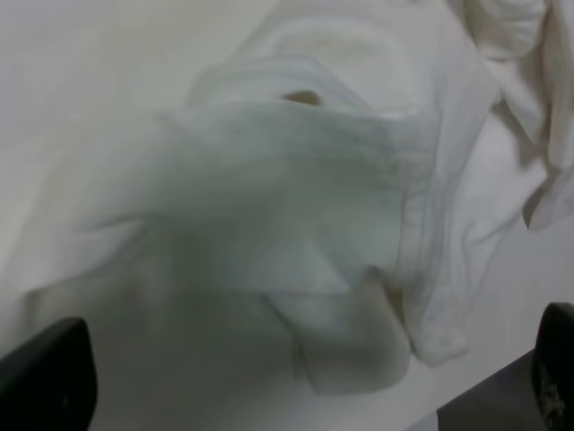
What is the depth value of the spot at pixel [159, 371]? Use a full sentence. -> From the lens, the spot at pixel [159, 371] is about 23.3 cm away.
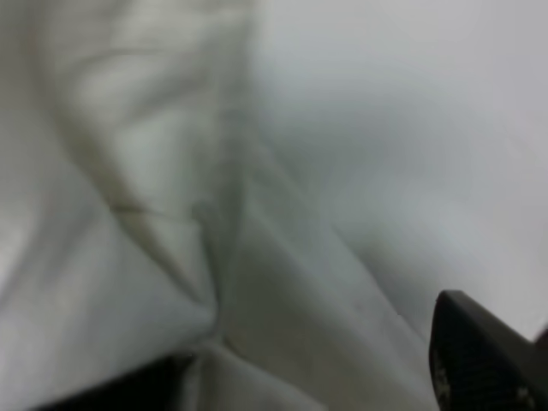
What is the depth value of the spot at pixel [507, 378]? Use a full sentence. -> From the lens, the spot at pixel [507, 378] is about 8.7 cm away.
